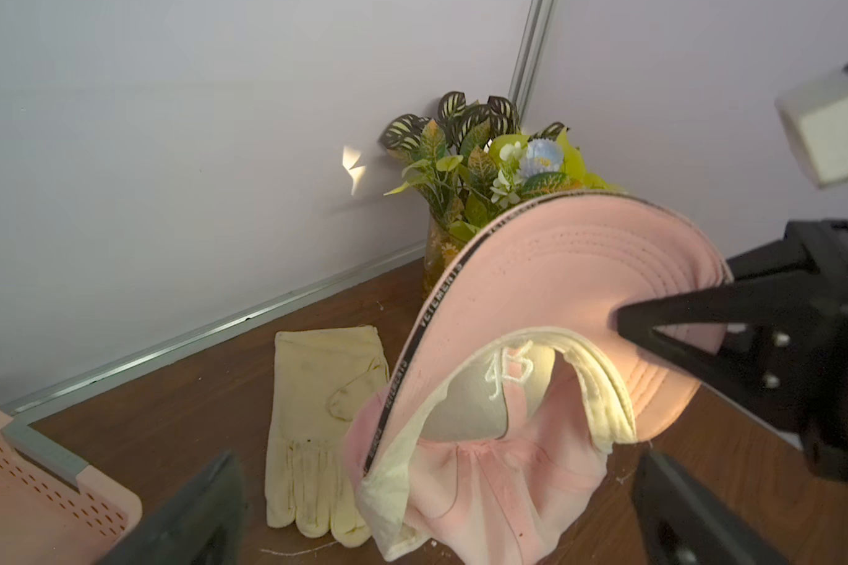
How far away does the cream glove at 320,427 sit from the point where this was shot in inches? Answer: 17.4 inches
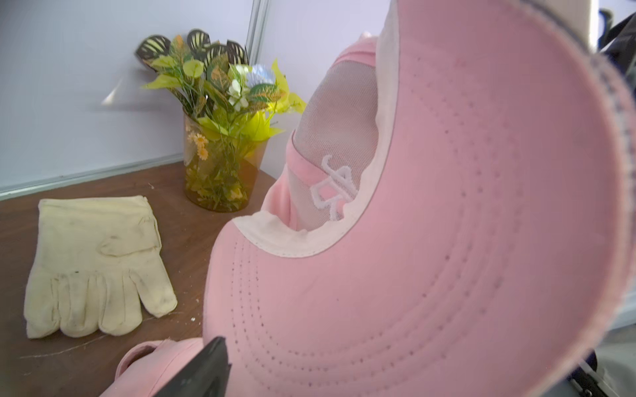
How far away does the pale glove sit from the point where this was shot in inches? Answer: 11.6 inches
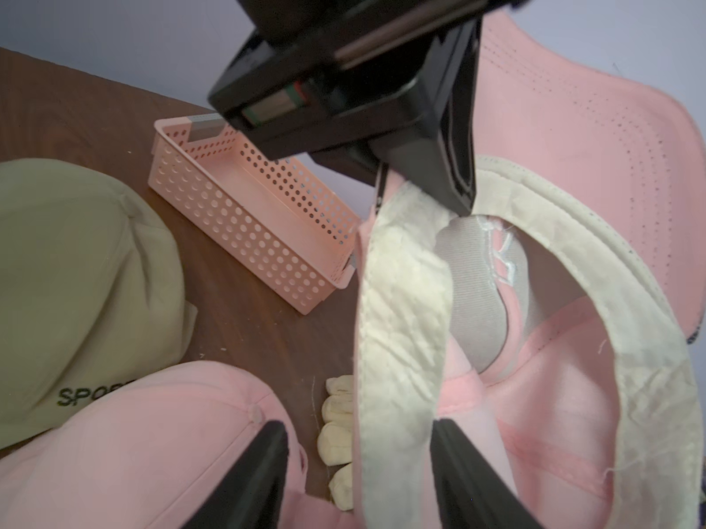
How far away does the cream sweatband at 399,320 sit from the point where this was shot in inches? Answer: 3.7 inches
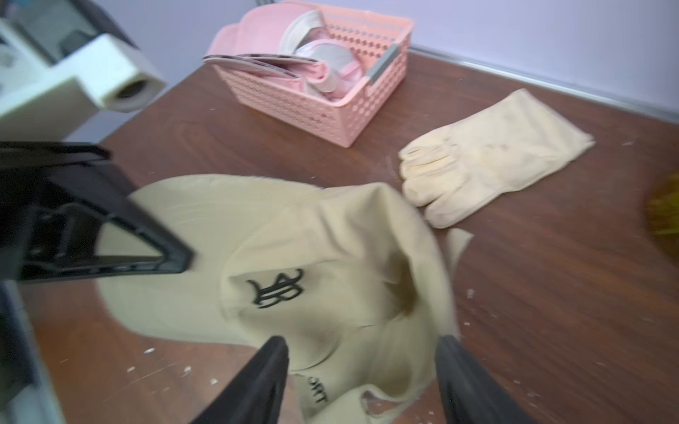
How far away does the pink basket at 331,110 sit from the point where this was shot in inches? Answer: 12.8 inches
